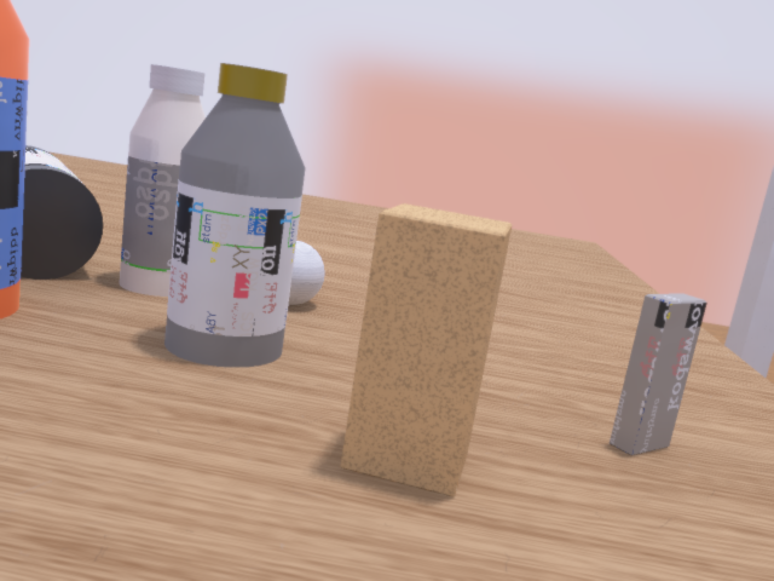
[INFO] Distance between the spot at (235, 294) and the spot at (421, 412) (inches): 5
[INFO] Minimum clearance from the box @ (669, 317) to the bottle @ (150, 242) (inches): 10
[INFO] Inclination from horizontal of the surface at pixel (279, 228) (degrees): 90
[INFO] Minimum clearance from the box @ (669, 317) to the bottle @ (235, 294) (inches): 6
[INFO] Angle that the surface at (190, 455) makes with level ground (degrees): 0
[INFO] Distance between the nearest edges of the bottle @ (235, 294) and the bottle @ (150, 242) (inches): 2
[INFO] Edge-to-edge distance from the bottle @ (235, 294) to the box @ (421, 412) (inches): 3
